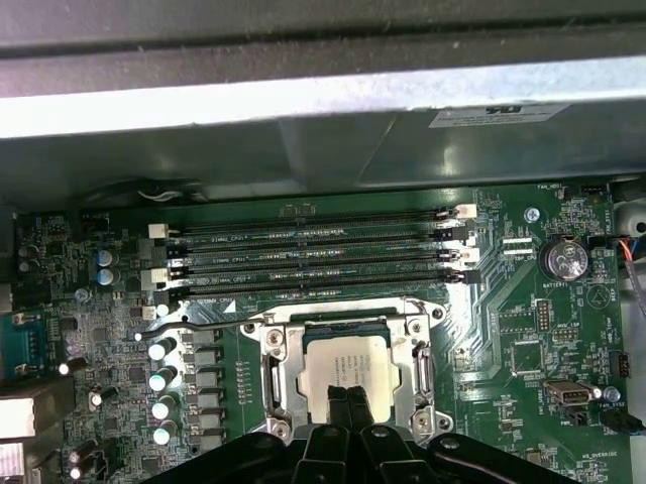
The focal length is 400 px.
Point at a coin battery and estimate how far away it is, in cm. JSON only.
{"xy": [565, 259], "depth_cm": 19.7}
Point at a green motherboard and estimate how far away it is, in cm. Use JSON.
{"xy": [505, 301], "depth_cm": 20.2}
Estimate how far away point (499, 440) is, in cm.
20.2
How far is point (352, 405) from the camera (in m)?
0.138
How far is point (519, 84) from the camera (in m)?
0.053
